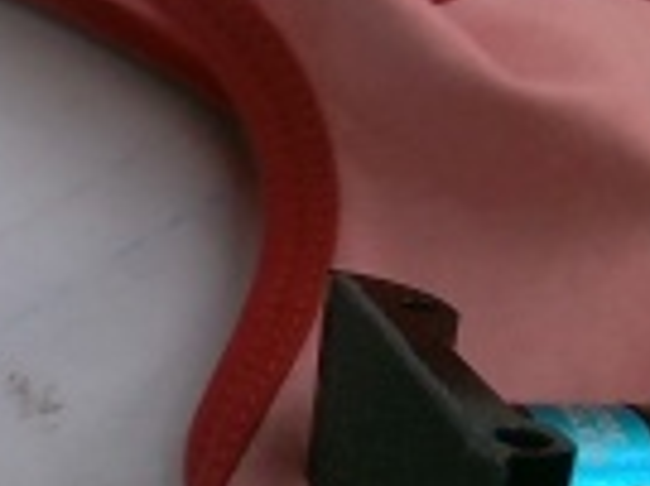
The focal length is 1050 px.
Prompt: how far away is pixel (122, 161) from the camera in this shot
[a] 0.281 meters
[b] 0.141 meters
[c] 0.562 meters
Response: [b] 0.141 meters

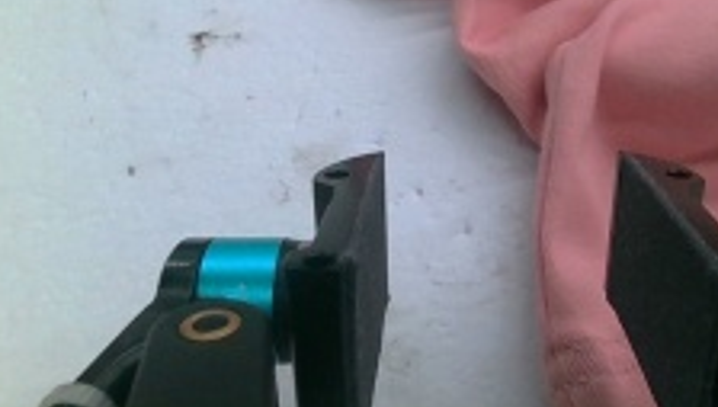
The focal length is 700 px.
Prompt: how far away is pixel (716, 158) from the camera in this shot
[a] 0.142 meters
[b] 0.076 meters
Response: [a] 0.142 meters

